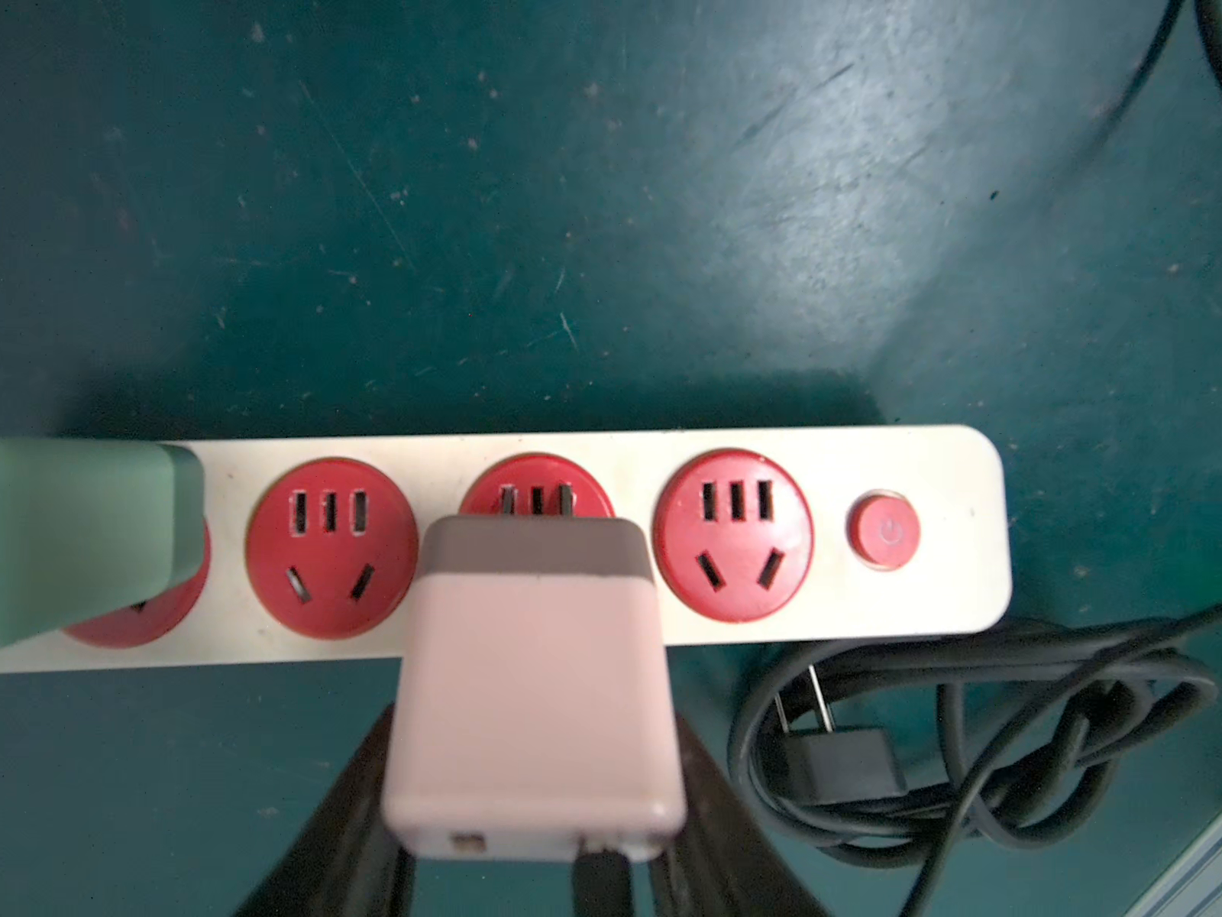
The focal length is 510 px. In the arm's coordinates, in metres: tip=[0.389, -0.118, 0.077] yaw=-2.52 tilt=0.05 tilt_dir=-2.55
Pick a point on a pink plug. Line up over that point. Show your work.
Pink plug: at (528, 674)
Spot straight below the gripper: (523, 519)
Error right in the image ≈ -0.002 m
Error up in the image ≈ 0.026 m (measured parallel to the ground, though from here the point appears below the landing spot)
Image right, in the arm's axes = (cos(yaw), sin(yaw)) = (cos(-2.52), sin(-2.52)) = (-0.813, -0.582)
Image up, in the arm's axes = (-sin(yaw), cos(yaw)) = (0.582, -0.813)
Move = error right · image right + error up · image up = -0.002 · (-0.813, -0.582) + 0.026 · (0.582, -0.813) = (0.017, -0.020) m
New position = tip + move = (0.389, -0.118) + (0.017, -0.020) = (0.406, -0.138) m
Distance to move = √(0.017² + (-0.020)²) = 0.026 m
Lined up to begin with (within 0.02 m)? 0.026 ≥ 0.02, so no
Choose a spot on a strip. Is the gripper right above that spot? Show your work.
Strip: at (842, 475)
Spot straight below the gripper: (523, 519)
Error right in the image ≈ 0.080 m
Error up in the image ≈ 0.023 m
Image right, in the arm's axes = (cos(yaw), sin(yaw)) = (cos(-2.52), sin(-2.52)) = (-0.813, -0.582)
Image up, in the arm's axes = (-sin(yaw), cos(yaw)) = (0.582, -0.813)
Move = error right · image right + error up · image up = 0.080 · (-0.813, -0.582) + 0.023 · (0.582, -0.813) = (-0.052, -0.065) m
New position = tip + move = (0.389, -0.118) + (-0.052, -0.065) = (0.337, -0.183) m
Distance to move = √((-0.052)² + (-0.065)²) = 0.083 m
Lined up (within 0.02 m)? 0.083 ≥ 0.02, so no
